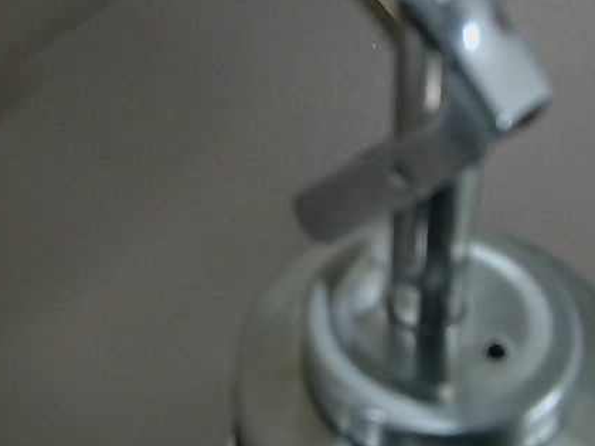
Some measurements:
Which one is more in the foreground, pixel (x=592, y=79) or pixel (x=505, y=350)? pixel (x=505, y=350)
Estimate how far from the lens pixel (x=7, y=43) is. approx. 28.6 cm
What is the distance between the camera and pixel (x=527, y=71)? approx. 9.4 cm
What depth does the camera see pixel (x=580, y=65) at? approx. 36.4 cm
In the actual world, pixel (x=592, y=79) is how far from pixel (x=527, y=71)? approx. 31.1 cm
